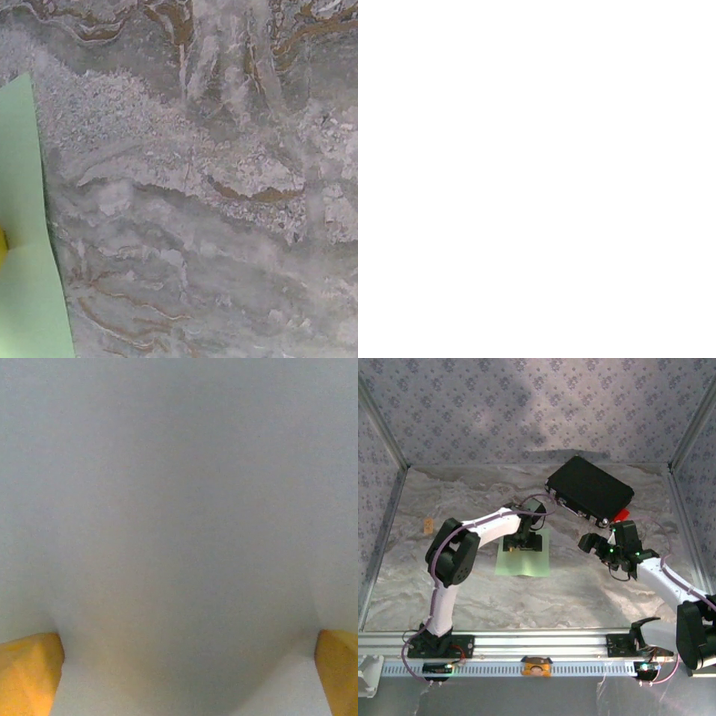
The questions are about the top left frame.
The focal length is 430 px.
Report fingertip-to-sheet at pixel (1, 285) range. Give it in cm. Digits only.

21.4

